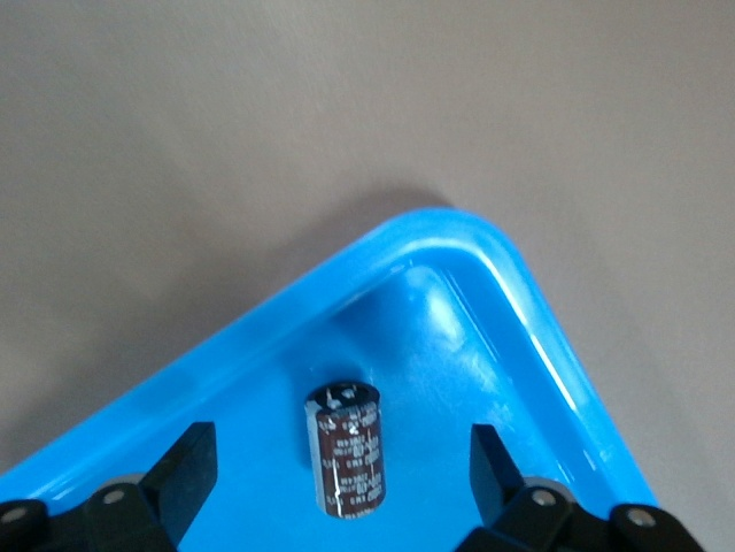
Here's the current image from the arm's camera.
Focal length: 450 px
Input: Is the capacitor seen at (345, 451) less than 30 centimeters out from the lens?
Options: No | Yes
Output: Yes
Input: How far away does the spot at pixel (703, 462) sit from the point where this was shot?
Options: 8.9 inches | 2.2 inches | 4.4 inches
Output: 8.9 inches
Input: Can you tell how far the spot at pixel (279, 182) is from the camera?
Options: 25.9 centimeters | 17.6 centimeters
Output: 17.6 centimeters
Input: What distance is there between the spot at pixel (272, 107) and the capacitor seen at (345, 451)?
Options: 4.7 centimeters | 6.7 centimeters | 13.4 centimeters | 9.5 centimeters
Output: 13.4 centimeters
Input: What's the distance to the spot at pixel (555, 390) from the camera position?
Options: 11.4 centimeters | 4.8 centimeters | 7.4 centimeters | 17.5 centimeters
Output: 17.5 centimeters
